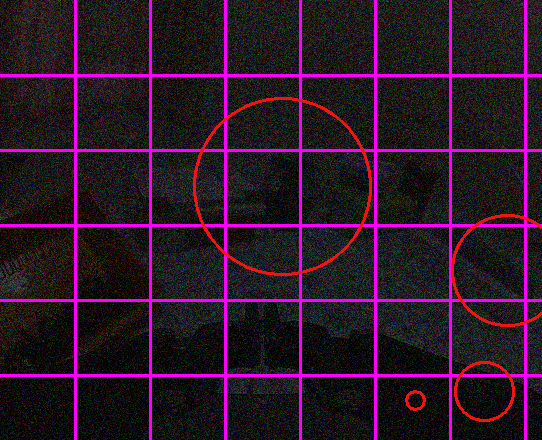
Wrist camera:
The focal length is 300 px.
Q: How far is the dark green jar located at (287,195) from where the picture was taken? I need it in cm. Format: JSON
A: {"value_cm": 70.7}
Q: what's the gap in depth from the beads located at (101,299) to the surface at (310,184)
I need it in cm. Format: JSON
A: {"value_cm": 33.9}
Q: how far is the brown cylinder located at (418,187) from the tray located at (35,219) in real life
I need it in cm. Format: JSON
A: {"value_cm": 96.3}
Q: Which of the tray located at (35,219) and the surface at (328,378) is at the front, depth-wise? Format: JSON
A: {"value": "surface at (328,378)"}
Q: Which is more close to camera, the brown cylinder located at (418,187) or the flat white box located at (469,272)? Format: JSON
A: {"value": "flat white box"}
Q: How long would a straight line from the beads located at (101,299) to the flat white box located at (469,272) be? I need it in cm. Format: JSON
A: {"value_cm": 71.4}
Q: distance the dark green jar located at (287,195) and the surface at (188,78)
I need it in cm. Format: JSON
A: {"value_cm": 123.6}
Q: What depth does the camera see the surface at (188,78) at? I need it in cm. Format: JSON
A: {"value_cm": 155.7}
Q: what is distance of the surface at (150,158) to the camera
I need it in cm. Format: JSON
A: {"value_cm": 99.7}
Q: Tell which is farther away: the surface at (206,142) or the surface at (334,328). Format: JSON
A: {"value": "surface at (206,142)"}
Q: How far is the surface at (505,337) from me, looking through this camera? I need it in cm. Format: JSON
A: {"value_cm": 45.9}
